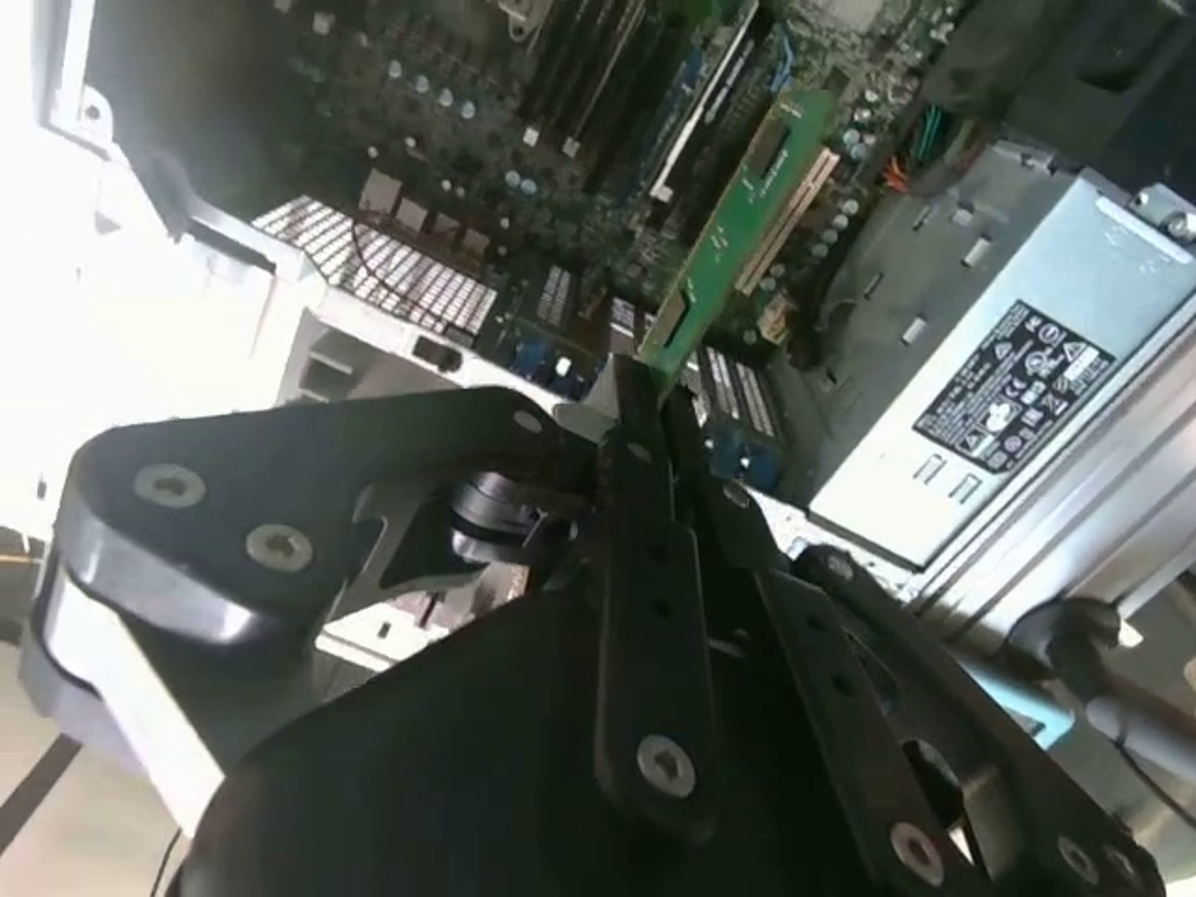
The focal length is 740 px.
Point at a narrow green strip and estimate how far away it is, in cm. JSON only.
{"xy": [739, 206], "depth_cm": 15.9}
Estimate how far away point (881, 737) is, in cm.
8.1
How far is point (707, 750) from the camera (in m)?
0.069
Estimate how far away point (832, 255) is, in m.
0.416
